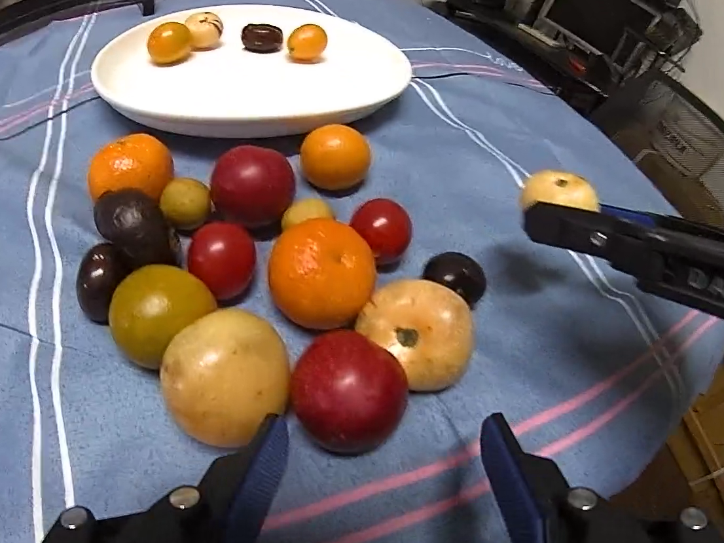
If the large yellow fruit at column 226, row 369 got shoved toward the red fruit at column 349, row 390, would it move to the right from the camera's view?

yes

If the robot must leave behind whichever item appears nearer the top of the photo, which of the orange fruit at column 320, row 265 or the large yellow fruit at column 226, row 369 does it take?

the large yellow fruit

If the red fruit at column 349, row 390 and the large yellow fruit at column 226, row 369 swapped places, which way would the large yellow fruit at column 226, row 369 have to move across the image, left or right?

right

